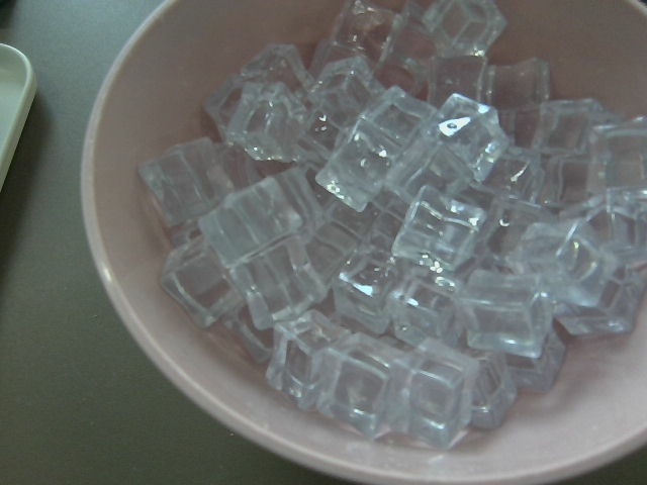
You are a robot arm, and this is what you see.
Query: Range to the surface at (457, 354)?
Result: The depth is 15.4 cm.
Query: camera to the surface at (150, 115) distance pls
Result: Estimated at 16.9 cm.
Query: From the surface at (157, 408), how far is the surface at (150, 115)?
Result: Estimated: 12.2 cm.
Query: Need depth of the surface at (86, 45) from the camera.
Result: Depth: 29.2 cm.
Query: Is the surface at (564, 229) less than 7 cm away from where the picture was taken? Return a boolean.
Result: False
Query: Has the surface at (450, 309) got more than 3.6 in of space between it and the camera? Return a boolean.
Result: True
